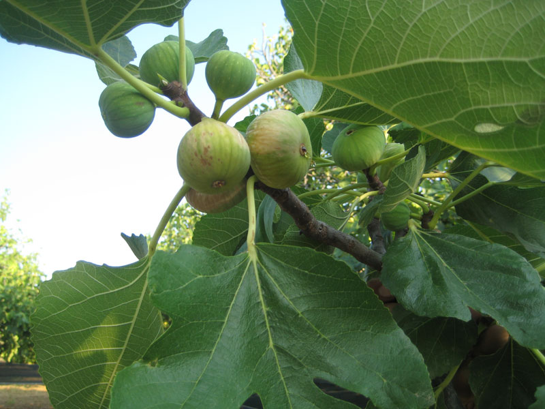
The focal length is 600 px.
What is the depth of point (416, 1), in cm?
28.5
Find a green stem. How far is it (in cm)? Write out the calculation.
Position in the image: (141, 86)
Edges: (95, 50), (187, 117)
Size in pixels = √((187 − 95)² + (117 − 50)²) = 114 px
True size ≈ 6.7 cm
Depth = focal length × true size / size in pixels = 600 × 6.7 / 114 = 35.3 cm
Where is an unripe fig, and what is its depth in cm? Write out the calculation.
Position in the image: (279, 148)
Edges: (273, 110), (285, 187)
Size in pixels = √((285 − 273)² + (187 − 110)²) = 78 px
True size ≈ 4.4 cm
Depth = focal length × true size / size in pixels = 600 × 4.4 / 78 = 33.8 cm
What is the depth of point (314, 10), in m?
0.307
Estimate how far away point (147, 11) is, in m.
0.347
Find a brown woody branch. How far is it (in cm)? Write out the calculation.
Position in the image: (321, 227)
Edges: (257, 183), (381, 268)
Size in pixels = √((381 − 257)² + (268 − 183)²) = 150 px
True size ≈ 10.1 cm
Depth = focal length × true size / size in pixels = 600 × 10.1 / 150 = 40.4 cm
